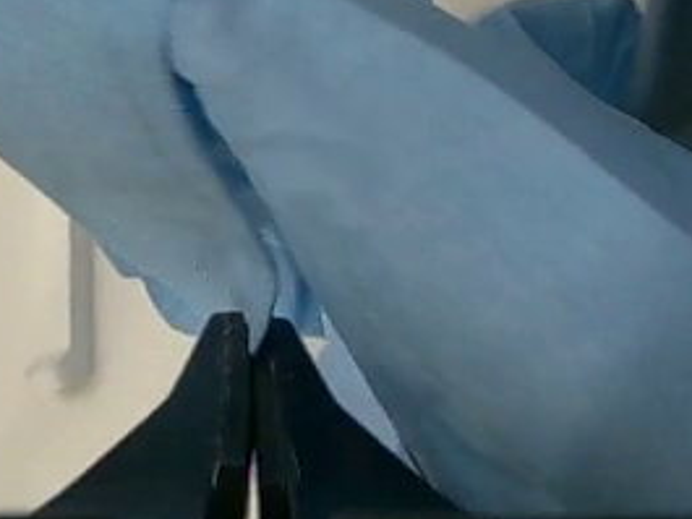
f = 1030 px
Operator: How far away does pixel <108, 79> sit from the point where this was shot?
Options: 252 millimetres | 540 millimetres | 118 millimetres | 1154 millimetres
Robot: 118 millimetres
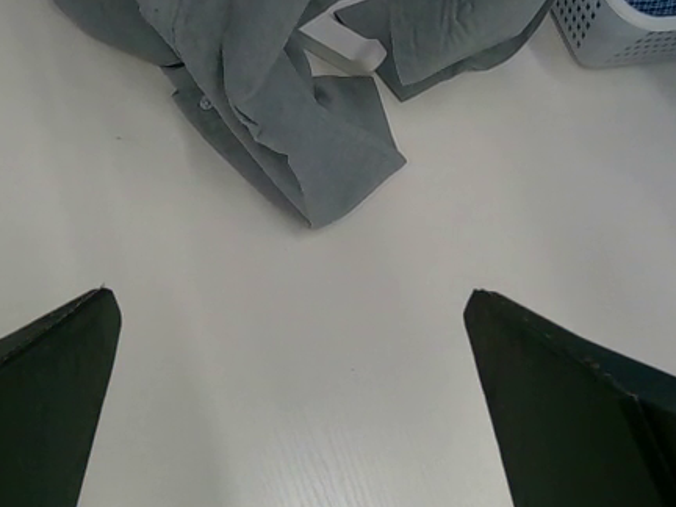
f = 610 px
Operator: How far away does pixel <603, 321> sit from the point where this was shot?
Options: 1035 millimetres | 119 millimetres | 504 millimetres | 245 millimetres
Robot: 504 millimetres
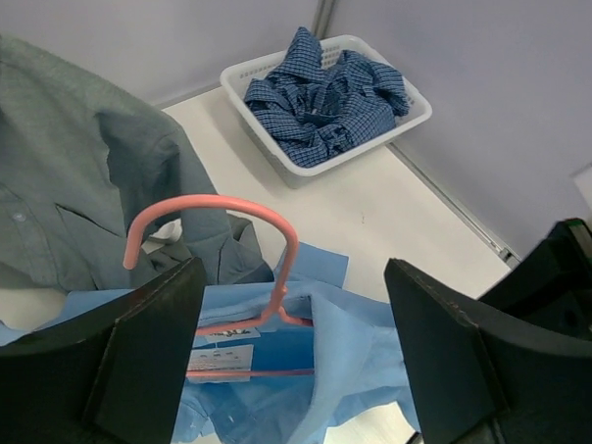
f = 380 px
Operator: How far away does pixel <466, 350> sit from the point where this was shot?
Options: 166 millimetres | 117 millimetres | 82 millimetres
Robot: 82 millimetres
